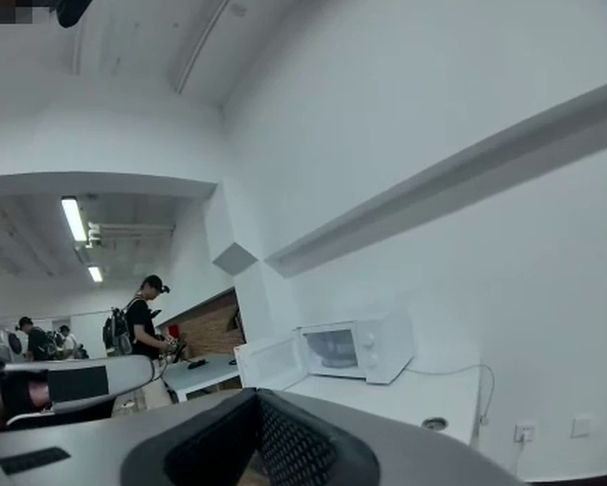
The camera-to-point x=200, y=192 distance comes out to 1.5 meters.
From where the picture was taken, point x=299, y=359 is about 0.9 meters away.
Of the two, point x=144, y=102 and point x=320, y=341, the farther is point x=144, y=102.
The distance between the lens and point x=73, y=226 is 1.8 meters.
